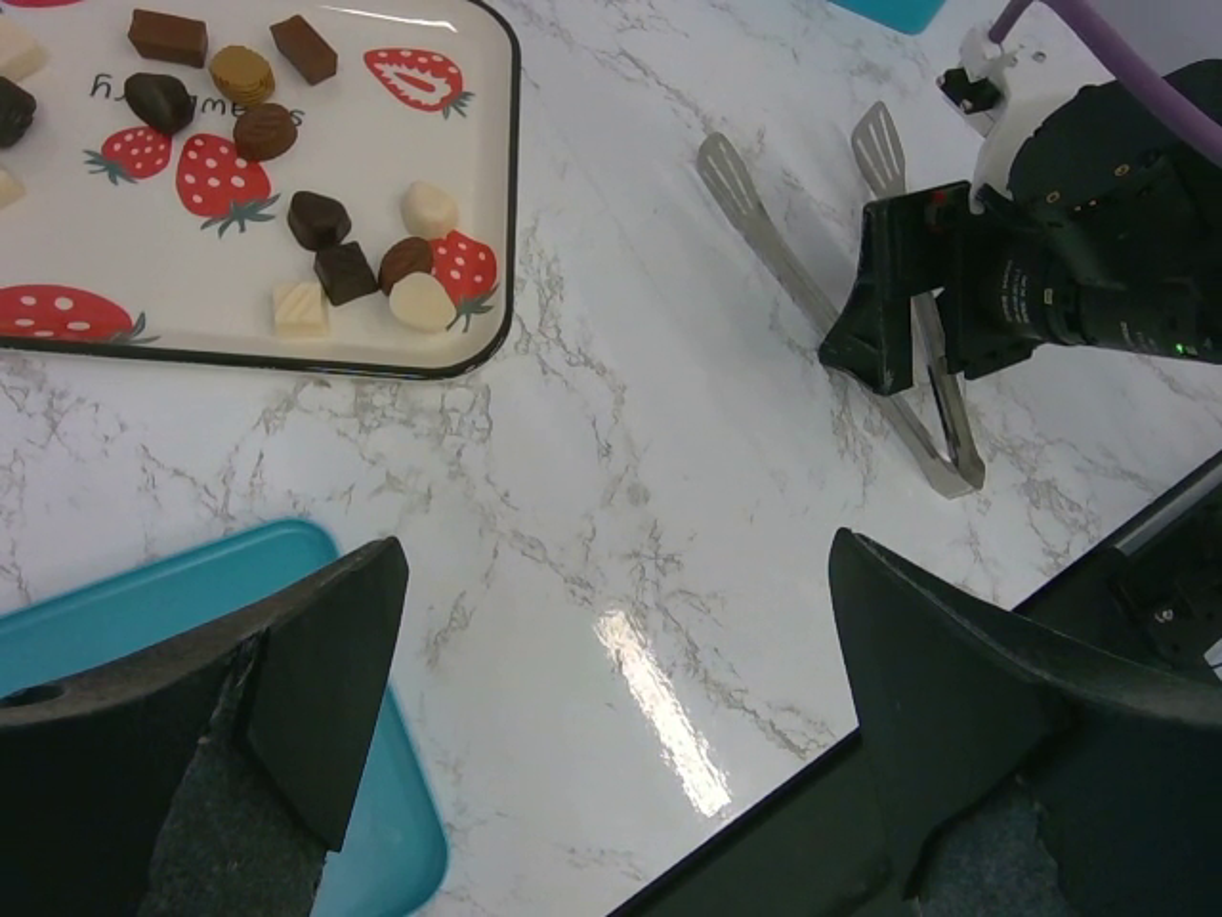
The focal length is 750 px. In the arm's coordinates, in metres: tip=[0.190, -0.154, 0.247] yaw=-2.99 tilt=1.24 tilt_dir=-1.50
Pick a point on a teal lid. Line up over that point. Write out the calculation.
Teal lid: at (115, 612)
Going straight down, the gripper lands at: (504, 661)
Offset right in the picture ≈ -0.173 m
Offset up in the picture ≈ 0.017 m
Picture right, in the arm's axes = (cos(yaw), sin(yaw)) = (cos(-2.99), sin(-2.99)) = (-0.989, -0.151)
Picture up, in the arm's axes = (-sin(yaw), cos(yaw)) = (0.151, -0.989)
Move = offset right × picture right + offset up × picture up = -0.173 × (-0.989, -0.151) + 0.017 × (0.151, -0.989) = (0.174, 0.009) m
Goal = tip + move = (0.190, -0.154) + (0.174, 0.009) = (0.364, -0.145) m
Length of the move = √(0.174² + 0.009²) = 0.174 m
Lined up already (within 0.02 m)? 0.174 ≥ 0.02, so no
